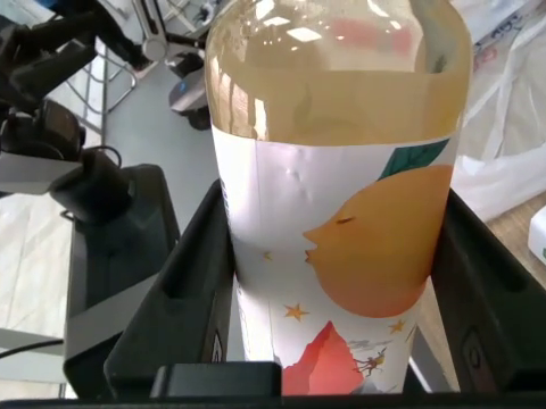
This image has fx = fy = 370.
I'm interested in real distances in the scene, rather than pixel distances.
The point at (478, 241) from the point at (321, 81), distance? About 0.055 m
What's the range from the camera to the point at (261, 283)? About 0.094 m
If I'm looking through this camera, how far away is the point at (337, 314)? About 0.093 m
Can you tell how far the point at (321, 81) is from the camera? About 0.068 m
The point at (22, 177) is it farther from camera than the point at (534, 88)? Yep
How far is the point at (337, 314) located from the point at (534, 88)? About 0.367 m
